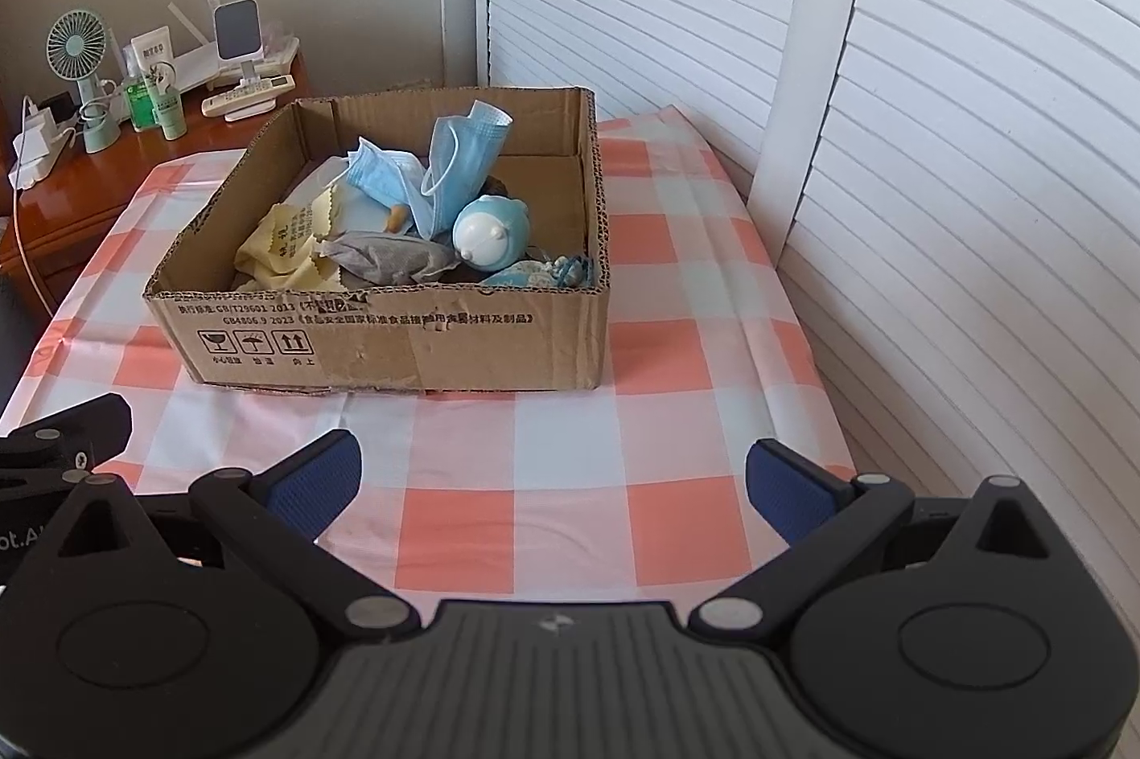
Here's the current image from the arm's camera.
<question>What does the round blue plush toy at (x=493, y=230) measure across (centimeters)?</question>
<answer>Somewhere near 4.6cm.</answer>
<question>Checking: how far is the cardboard box from my camera right now (centimeters)?</question>
<answer>Depth: 29.3cm.</answer>
<question>Find the distance between the round blue plush toy at (x=493, y=230) and the camera. I need it in centimeters.</question>
<answer>Roughly 34.6cm.</answer>
<question>Which is at a greater distance from the camera, the grey cloth at (x=385, y=259) or the wooden nightstand?</question>
<answer>The more distant is the wooden nightstand.</answer>
